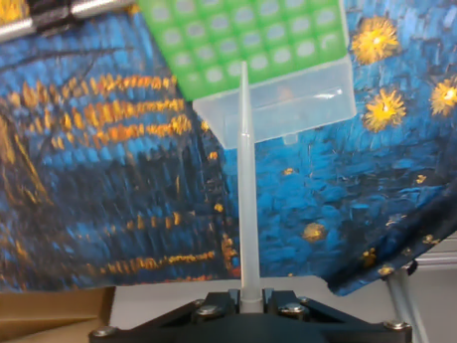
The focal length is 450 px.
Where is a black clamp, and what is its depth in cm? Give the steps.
Position in the image: (54, 19)
Endpoints: (31, 17), (75, 17)
Size in the image = 75 - 31 = 44 px
Actual size: about 3.8 cm
Depth = focal length * actual size / size in the image = 450 * 3.8 / 44 = 38.9 cm
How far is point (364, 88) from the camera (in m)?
0.502
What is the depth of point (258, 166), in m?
0.584
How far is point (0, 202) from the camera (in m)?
0.608
